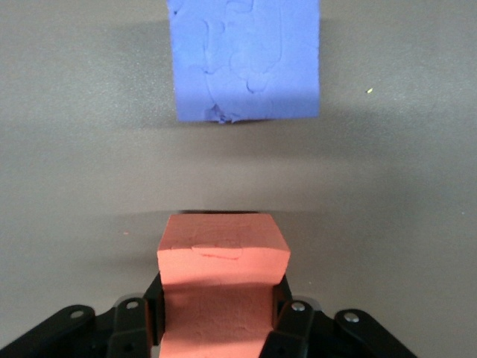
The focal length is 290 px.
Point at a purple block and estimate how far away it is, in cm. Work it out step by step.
Location: (245, 59)
Opposite edges: (172, 61), (319, 61)
Size in pixels = 319 − 172 = 147 px
Physical size ≈ 6.2 cm
Depth = focal length × physical size / size in pixels = 290 × 6.2 / 147 = 12.2 cm
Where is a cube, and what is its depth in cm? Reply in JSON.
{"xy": [222, 280], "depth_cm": 13.5}
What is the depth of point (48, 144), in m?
0.179
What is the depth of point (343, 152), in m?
0.188
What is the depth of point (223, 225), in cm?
15.9
